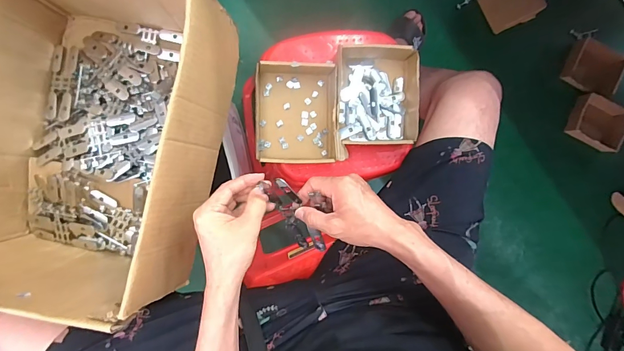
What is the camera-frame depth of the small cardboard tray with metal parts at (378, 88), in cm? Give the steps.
Edge pixels: (377, 44), (377, 144)
Actual size across the line of sight ≈ 17.5 cm
Apparent size = 144 - 44 = 100 px
Focal length ≈ 350 px
Distance from the camera = focal length × actual size / apparent size = 350 × 17.5 / 100 = 61.2 cm
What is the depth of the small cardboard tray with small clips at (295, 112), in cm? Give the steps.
Edge pixels: (295, 62), (295, 163)
Actual size across the line of sight ≈ 17.3 cm
Apparent size = 163 - 62 = 101 px
Distance from the camera = focal length × actual size / apparent size = 350 × 17.3 / 101 = 60.0 cm
